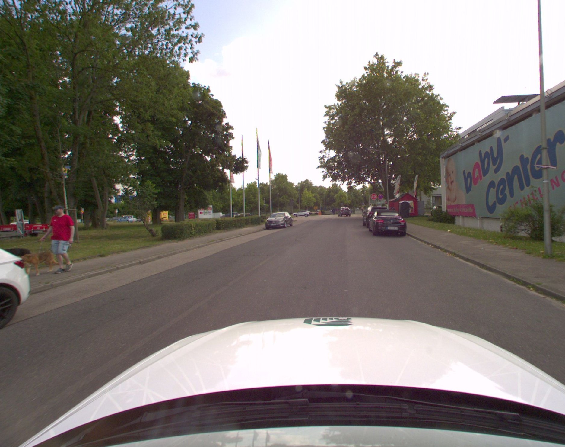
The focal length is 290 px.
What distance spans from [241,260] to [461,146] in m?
24.2

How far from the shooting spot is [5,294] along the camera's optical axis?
5.09m

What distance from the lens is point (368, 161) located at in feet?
125

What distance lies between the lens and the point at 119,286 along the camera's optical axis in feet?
24.4

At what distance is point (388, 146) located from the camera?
36075 millimetres

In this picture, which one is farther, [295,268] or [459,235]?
[459,235]

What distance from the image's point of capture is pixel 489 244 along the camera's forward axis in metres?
9.87

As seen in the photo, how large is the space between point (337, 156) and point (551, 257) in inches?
1389

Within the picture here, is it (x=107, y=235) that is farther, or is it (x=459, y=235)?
(x=107, y=235)

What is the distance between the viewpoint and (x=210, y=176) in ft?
107

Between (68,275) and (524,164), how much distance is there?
71.8 ft

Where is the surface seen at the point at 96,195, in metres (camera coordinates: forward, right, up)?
(34.26, -19.51, 3.08)

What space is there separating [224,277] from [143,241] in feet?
40.3

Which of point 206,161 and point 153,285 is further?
point 206,161

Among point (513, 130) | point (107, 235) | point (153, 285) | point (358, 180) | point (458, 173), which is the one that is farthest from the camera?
point (358, 180)

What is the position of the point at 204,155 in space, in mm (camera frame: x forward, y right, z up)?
(34678, -8643, 7726)

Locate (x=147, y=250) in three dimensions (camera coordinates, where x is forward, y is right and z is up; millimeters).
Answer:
(13988, -5810, -1114)

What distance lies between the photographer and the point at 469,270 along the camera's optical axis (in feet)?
21.9

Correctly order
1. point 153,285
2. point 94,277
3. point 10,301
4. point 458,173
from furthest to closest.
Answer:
point 458,173, point 94,277, point 153,285, point 10,301

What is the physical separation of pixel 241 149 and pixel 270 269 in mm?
35936

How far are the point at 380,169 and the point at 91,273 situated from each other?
38006mm

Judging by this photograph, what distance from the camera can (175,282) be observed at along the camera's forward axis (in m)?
7.10

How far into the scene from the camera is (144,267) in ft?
32.7
